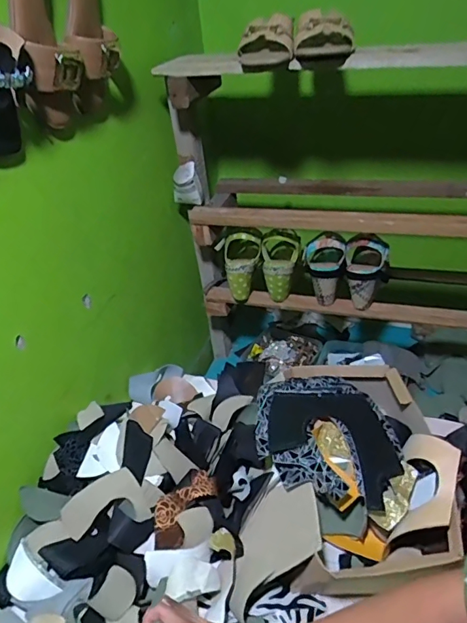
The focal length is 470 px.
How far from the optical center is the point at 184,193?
0.976 meters

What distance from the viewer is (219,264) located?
3.713 feet

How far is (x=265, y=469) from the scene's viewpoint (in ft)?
2.380

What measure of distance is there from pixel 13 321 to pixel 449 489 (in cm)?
62.0

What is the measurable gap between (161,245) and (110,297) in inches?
9.09

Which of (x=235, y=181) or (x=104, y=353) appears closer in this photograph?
(x=104, y=353)

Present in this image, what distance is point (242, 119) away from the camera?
129.8cm

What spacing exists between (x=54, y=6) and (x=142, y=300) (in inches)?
21.17

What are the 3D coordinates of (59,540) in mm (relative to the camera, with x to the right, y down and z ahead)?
(-261, 343, 708)

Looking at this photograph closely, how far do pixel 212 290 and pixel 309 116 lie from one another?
541 mm

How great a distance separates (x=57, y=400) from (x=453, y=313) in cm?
73.9

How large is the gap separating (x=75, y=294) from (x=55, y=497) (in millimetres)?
314

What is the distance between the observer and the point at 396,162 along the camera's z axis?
1.126 meters

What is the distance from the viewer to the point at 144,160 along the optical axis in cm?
89.7

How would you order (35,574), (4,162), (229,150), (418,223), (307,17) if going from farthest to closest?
1. (229,150)
2. (418,223)
3. (307,17)
4. (35,574)
5. (4,162)

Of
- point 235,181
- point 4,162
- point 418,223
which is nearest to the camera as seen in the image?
point 4,162

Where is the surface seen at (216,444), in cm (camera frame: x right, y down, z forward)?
(-2.7, 21.8, 77.6)

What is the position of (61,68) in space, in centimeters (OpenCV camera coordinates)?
(-22.1, -31.2, 60.5)

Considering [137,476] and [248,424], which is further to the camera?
[248,424]

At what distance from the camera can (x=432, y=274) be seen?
42.98 inches

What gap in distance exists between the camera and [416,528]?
60.2 cm

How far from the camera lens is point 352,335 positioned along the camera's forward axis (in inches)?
53.06

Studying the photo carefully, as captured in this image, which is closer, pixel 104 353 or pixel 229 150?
pixel 104 353
